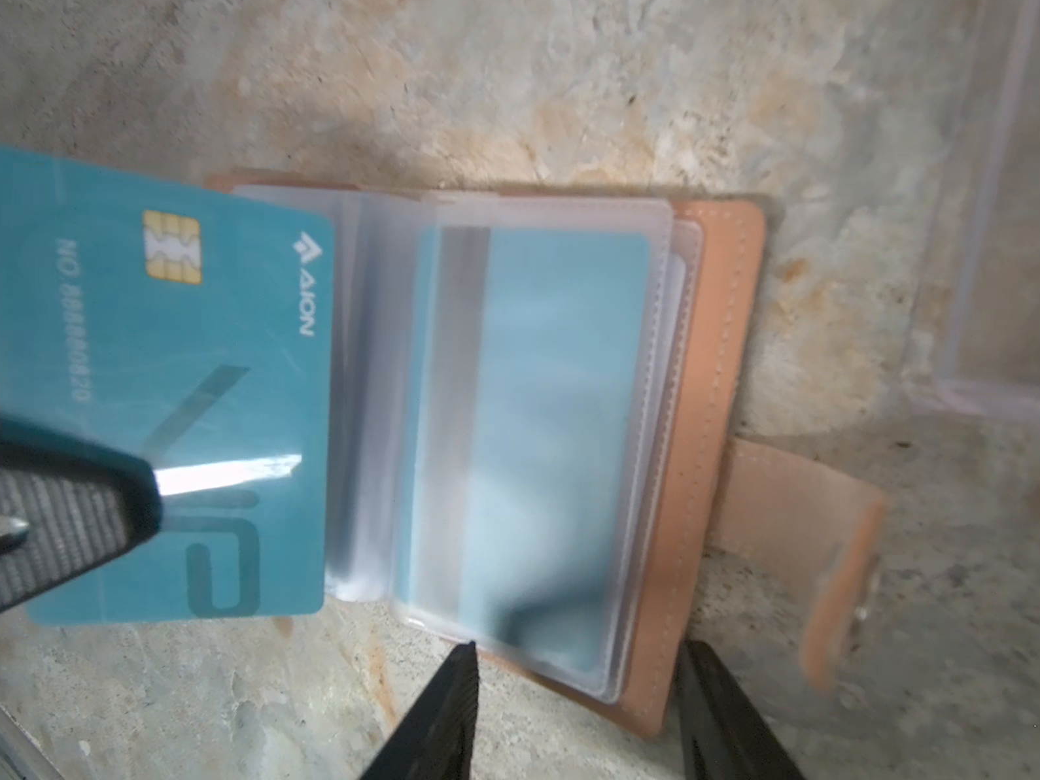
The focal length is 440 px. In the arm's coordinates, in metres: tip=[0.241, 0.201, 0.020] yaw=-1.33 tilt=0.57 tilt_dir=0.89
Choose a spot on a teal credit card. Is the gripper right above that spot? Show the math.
Teal credit card: pixel (156, 293)
Spot straight below the gripper: (598, 639)
Error right in the image ~ -0.075 m
Error up in the image ~ 0.072 m
Image right, in the arm's axes = (cos(yaw), sin(yaw)) = (cos(-1.33), sin(-1.33)) = (0.238, -0.971)
Image up, in the arm's axes = (-sin(yaw), cos(yaw)) = (0.971, 0.238)
Move = error right * image right + error up * image up = -0.075 * (0.238, -0.971) + 0.072 * (0.971, 0.238) = (0.052, 0.090) m
New position = tip + move = (0.241, 0.201) + (0.052, 0.090) = (0.293, 0.291) m
Distance to move = sqrt(0.052**2 + 0.090**2) = 0.104 m
Lined up (within 0.02 m)? 0.104 >= 0.02, so no
